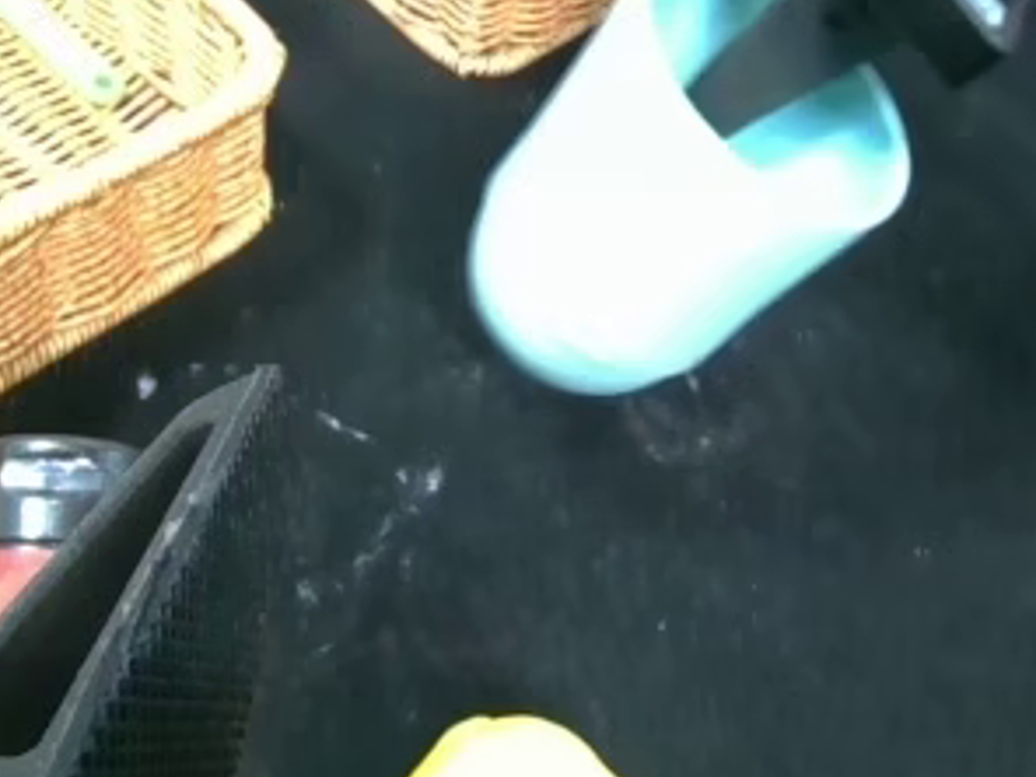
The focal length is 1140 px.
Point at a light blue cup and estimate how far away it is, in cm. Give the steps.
Position in the image: (649, 232)
Opposite edges: (566, 79), (771, 299)
Span in the image = √((771 − 566)² + (299 − 79)²) = 301 px
Physical span ≈ 6.9 cm
Distance = focal length × physical span ÷ span in the image = 1140 × 6.9 ÷ 301 = 26.1 cm
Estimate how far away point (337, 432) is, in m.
0.352
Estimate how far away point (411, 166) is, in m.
0.414
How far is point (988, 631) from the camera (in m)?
0.377
